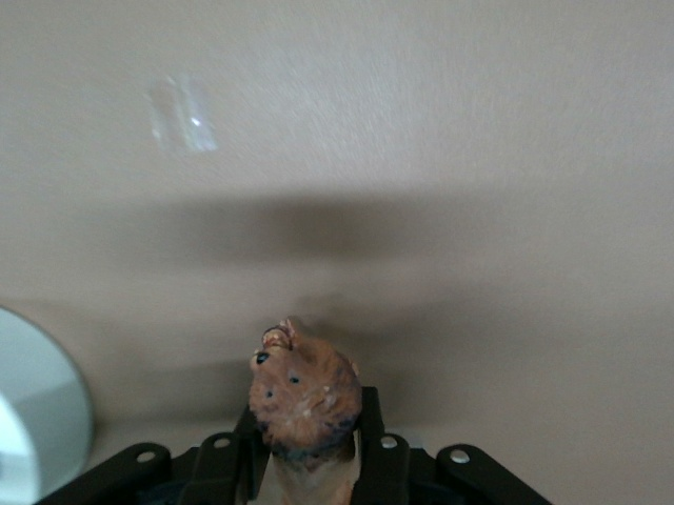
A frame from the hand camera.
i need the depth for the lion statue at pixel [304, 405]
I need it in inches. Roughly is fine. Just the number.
4
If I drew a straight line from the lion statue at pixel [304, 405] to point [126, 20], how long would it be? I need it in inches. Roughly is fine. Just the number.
6
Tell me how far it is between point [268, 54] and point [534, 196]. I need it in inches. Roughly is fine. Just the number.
5
